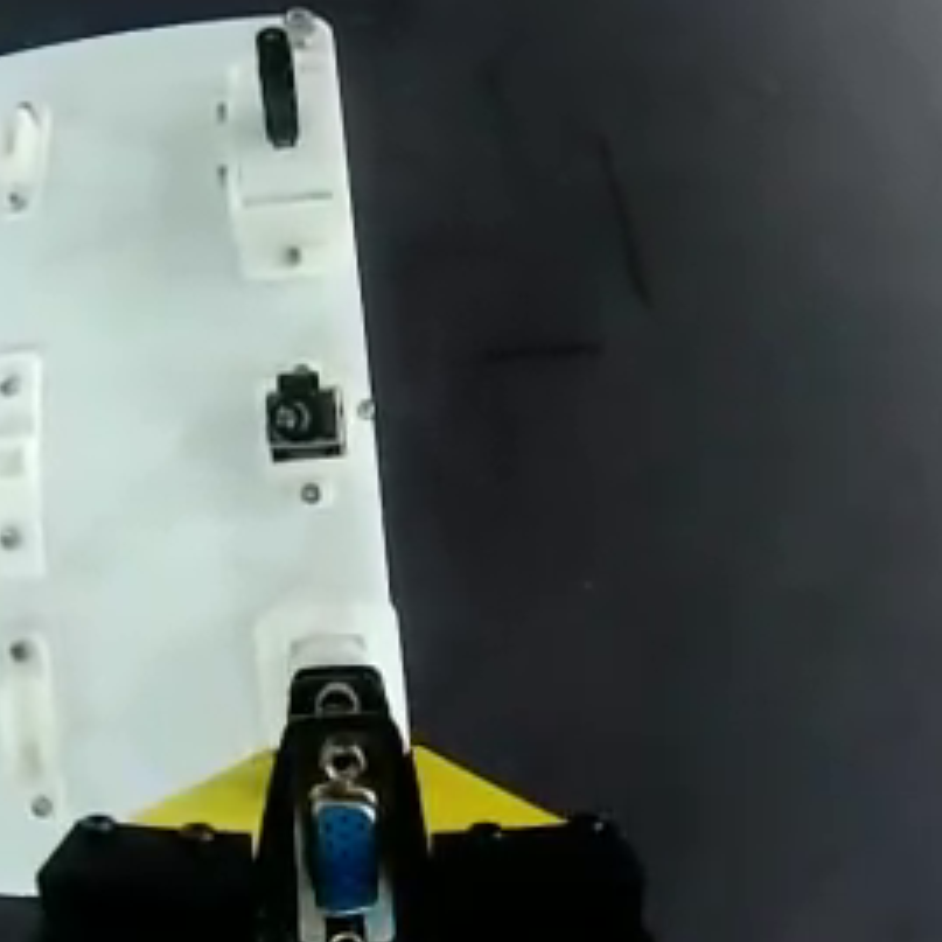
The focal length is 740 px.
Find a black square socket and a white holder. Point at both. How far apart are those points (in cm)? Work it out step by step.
Black square socket: at (302, 414), depth: about 16.4 cm
White holder: at (292, 225), depth: about 17.7 cm
Difference across the image: about 5.0 cm
Depth difference = 17.7 - 16.4 = 1.3 cm
Straight-line distance = sqrt(difference across the image^2 + depth difference^2) = sqrt(5.0^2 + 1.3^2) = 5.2 cm
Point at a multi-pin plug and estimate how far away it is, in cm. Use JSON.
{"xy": [337, 866], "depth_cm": 9.2}
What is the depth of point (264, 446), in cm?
18.4
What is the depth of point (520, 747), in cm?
19.1
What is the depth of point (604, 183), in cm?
20.9
